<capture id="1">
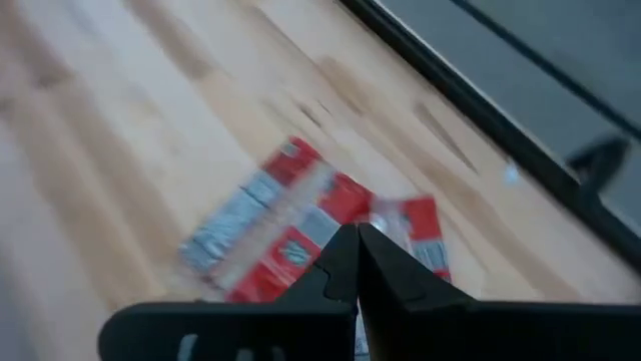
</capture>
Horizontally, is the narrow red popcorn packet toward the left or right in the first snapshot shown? Left.
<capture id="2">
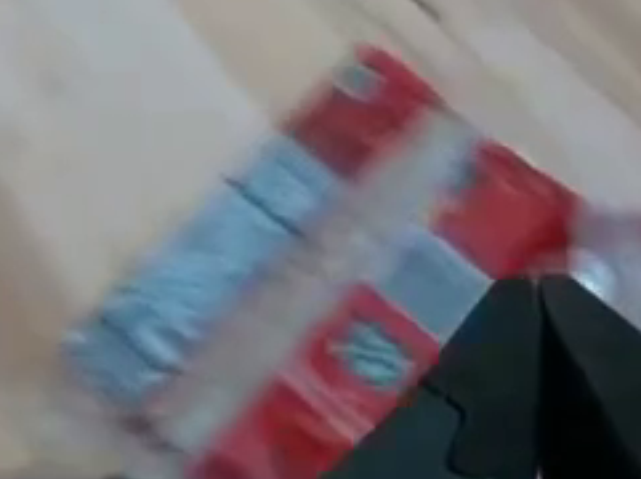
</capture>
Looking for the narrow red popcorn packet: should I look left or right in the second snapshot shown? Left.
